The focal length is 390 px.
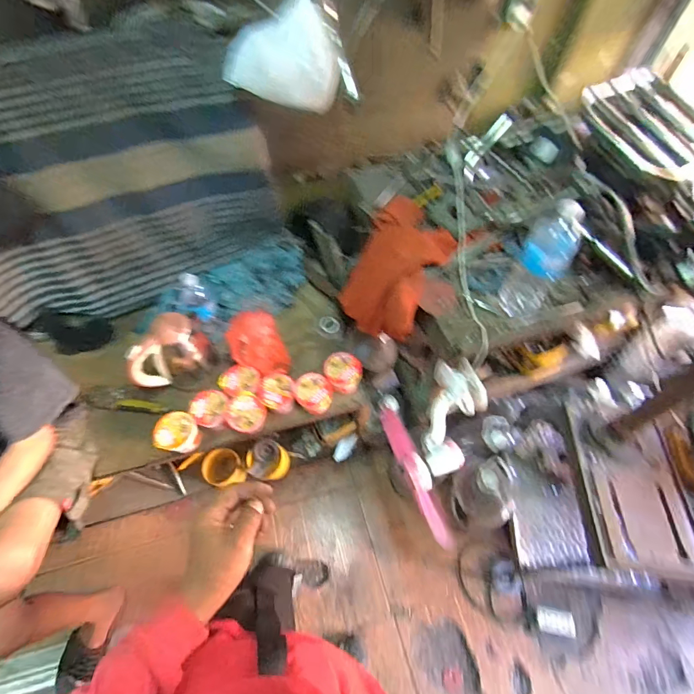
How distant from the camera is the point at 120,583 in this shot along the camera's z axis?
4.047 feet

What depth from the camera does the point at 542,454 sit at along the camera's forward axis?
43.54 inches

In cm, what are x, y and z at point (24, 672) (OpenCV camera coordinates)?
(-83.3, 84.0, 99.9)

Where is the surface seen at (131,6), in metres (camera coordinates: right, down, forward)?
(-0.408, -0.645, 0.733)

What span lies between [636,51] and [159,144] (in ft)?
4.101

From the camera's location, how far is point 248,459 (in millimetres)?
1175

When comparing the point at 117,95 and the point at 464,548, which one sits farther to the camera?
the point at 464,548

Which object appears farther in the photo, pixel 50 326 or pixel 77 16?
pixel 50 326

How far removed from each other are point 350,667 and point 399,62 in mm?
1324

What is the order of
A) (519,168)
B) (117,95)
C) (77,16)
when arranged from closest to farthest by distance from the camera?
(77,16), (117,95), (519,168)

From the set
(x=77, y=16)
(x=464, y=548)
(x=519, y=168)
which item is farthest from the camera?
(x=464, y=548)

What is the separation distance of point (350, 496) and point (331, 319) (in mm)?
617

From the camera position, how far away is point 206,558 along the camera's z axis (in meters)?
0.378

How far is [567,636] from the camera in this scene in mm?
1083

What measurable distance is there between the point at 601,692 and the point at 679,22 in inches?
70.09

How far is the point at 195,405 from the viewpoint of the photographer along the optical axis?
0.954 m

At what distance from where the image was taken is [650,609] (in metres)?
1.105

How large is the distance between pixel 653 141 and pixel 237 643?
105.0cm

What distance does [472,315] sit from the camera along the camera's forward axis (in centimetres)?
79.0

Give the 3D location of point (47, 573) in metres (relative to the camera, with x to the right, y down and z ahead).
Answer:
(-0.889, 0.673, 1.150)

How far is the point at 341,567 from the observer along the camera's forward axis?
119.8 cm

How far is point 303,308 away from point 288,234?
23.3cm

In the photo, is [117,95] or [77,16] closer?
[77,16]
